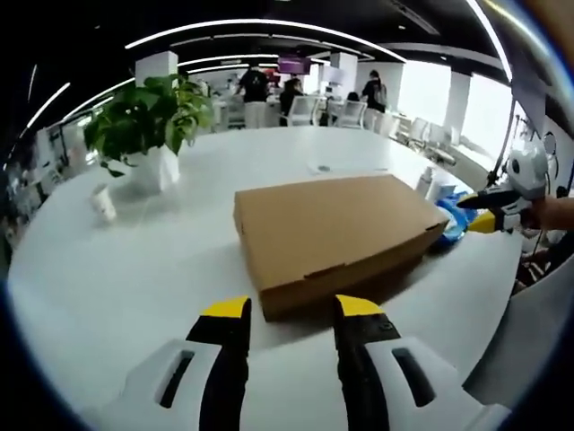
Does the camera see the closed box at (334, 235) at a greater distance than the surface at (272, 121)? No.
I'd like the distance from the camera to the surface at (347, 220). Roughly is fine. 8 inches.
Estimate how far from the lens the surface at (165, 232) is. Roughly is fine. 12 inches.
